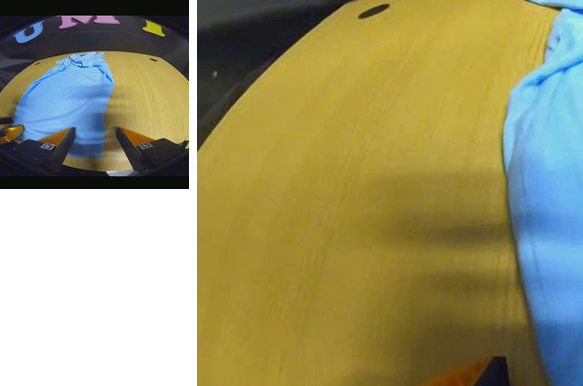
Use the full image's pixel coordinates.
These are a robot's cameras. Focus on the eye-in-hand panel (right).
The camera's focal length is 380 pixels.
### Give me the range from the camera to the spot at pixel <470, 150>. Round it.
~23 cm.

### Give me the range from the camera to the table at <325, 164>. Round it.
~29 cm.

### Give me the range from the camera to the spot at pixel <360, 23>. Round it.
~53 cm.

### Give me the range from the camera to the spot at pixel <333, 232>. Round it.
~24 cm.

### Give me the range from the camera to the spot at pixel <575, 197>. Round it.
~17 cm.

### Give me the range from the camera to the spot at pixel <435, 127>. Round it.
~26 cm.

